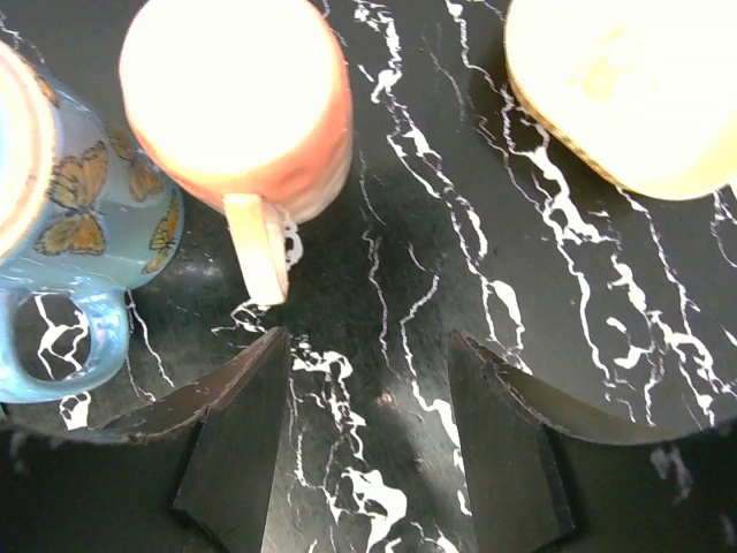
[INFO] the blue mug located at (58, 196) depth (from camera): 0.14 m
[INFO] the spot at (455, 290)–the blue mug located at (58, 196) distance: 0.18 m
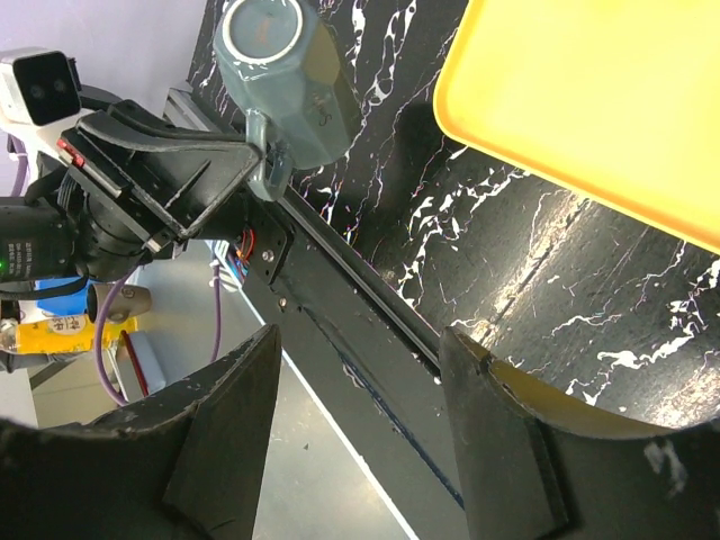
[INFO] the mug located at (290, 84) depth (from camera): 0.25 m
[INFO] the mug located at (290, 84)–the spot at (188, 212) distance: 0.12 m
